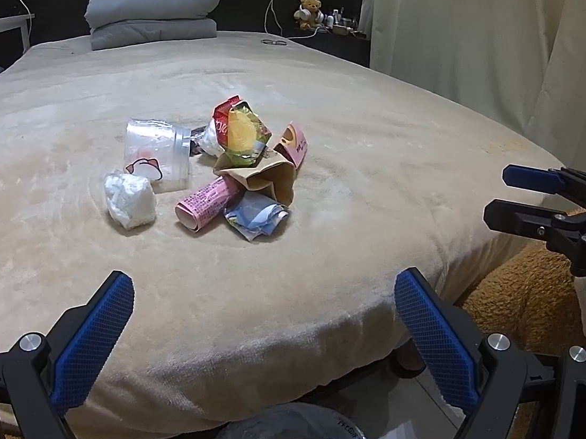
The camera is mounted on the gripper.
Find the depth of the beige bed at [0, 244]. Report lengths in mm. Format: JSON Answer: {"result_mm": 238}
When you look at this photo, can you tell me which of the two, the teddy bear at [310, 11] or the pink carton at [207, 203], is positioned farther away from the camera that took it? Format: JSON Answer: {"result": "teddy bear"}
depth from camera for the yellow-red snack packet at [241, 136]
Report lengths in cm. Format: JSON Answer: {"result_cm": 32.3}
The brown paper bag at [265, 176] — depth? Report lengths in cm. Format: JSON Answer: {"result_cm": 31.4}
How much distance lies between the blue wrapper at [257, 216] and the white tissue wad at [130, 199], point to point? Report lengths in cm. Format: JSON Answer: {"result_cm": 12.1}
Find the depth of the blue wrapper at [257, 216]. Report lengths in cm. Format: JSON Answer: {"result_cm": 30.9}
